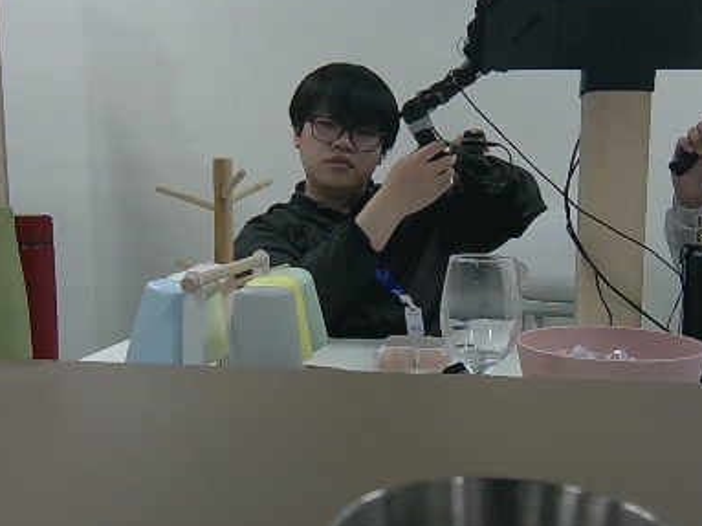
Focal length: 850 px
Looking through the camera, point x=208, y=28 is about two hundred sixty-three centimetres away.
In camera coordinates, point x=488, y=404 has a depth of sixty-one centimetres.
From the viewpoint of this photo, point x=618, y=444 is fifty-two centimetres away.
Point x=219, y=13 sits deeper in the scene than point x=688, y=332, by one hundred sixty centimetres.
From the lens, point x=319, y=6 is about two hundred fifty-seven centimetres away.
Measured point to point, point x=352, y=479 and point x=618, y=444 are seventeen centimetres apart.
The range from the camera to point x=352, y=479 is forty-six centimetres.
